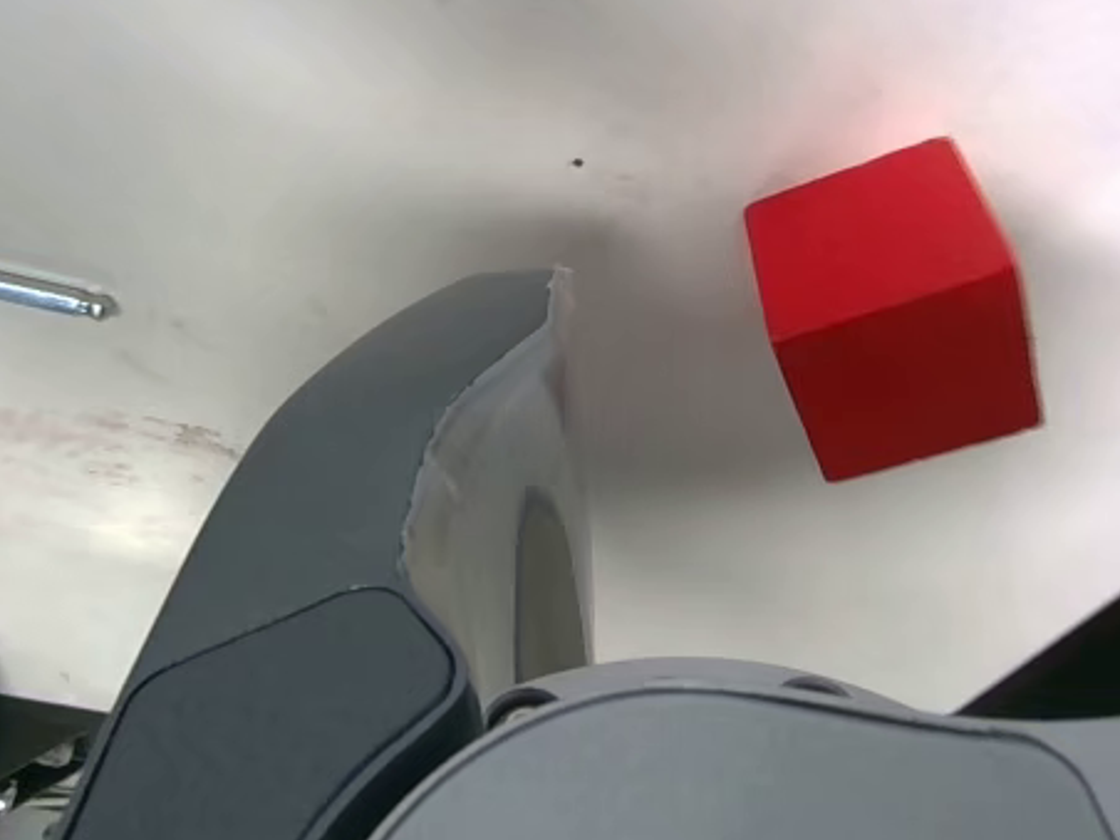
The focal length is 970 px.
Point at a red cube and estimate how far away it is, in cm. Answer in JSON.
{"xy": [880, 261], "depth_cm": 15.8}
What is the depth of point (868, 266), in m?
0.158
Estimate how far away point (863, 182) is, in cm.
17.3
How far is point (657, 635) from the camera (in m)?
0.284
